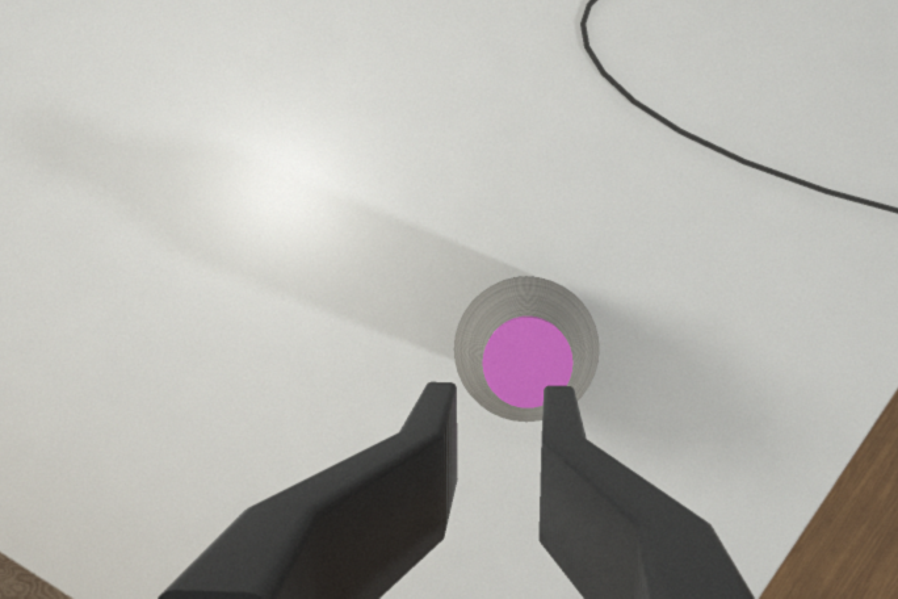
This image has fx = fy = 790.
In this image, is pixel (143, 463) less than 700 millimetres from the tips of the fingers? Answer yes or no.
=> yes
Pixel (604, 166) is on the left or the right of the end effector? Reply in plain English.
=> Looks like right.
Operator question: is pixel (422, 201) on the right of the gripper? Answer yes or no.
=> no
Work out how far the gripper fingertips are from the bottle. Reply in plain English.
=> Around 99 millimetres to the bottle.
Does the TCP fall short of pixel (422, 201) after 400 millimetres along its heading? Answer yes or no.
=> no
